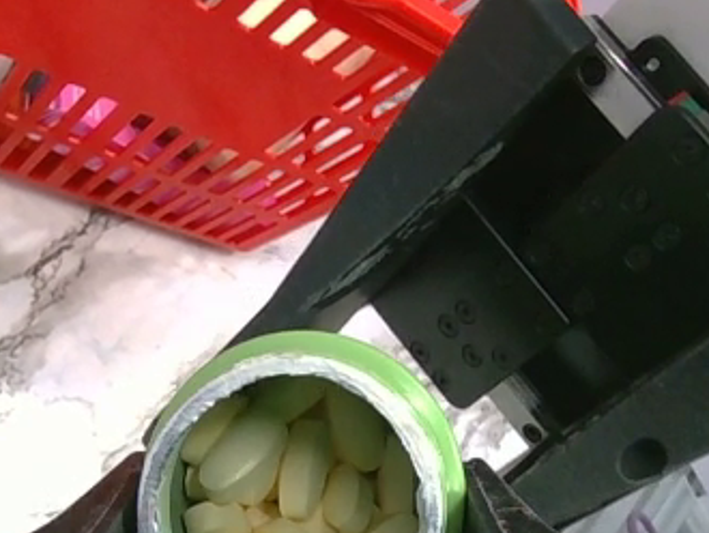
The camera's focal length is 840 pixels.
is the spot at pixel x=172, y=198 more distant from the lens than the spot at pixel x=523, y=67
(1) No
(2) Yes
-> 2
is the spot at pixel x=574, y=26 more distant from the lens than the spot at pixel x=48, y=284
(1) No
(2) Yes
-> 1
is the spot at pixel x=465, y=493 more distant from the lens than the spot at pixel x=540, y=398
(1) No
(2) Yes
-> 1
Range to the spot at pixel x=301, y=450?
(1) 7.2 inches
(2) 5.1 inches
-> 2
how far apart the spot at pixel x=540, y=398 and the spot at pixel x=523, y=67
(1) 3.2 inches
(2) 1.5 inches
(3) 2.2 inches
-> 1
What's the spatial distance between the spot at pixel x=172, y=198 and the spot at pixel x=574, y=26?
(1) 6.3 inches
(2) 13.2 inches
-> 2
